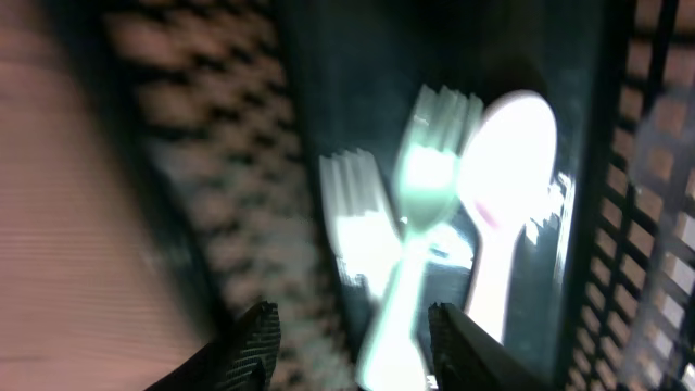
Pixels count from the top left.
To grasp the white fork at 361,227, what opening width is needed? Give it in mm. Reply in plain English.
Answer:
The estimated width of the white fork at 361,227 is 31 mm.
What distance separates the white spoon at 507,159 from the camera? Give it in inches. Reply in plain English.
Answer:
In this image, the depth of the white spoon at 507,159 is roughly 5 in.
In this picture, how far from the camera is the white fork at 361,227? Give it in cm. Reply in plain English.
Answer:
Looking through the camera, the white fork at 361,227 is about 16 cm away.
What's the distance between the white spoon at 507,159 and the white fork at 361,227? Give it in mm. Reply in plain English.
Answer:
Straight-line distance, the white spoon at 507,159 to the white fork at 361,227: 68 mm.
